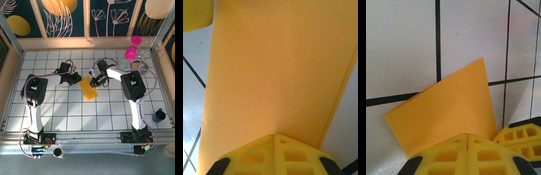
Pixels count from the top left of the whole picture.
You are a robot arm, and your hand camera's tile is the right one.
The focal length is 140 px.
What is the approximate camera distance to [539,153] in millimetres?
131

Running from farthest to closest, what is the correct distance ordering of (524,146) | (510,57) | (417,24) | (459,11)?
(510,57) → (524,146) → (459,11) → (417,24)

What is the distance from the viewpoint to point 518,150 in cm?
13.7

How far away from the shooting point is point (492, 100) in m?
0.159

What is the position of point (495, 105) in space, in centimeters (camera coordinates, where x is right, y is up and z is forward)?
(4.9, -2.1, 16.4)

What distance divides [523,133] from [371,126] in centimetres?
13.8

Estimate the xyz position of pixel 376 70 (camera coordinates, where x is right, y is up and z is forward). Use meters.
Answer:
(-0.041, 0.009, 0.079)

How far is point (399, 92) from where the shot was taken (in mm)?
88

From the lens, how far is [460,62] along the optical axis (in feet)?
0.390

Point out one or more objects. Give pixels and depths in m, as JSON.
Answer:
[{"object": "paper", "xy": [446, 109], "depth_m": 0.114}]

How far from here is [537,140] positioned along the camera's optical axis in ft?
0.440

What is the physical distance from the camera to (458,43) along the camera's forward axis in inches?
4.55

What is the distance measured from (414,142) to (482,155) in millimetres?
49

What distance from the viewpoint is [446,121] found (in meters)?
0.116

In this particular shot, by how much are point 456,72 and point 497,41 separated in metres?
0.068

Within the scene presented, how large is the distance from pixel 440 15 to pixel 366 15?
1.83 inches

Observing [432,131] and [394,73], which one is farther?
[432,131]

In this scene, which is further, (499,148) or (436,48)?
(436,48)
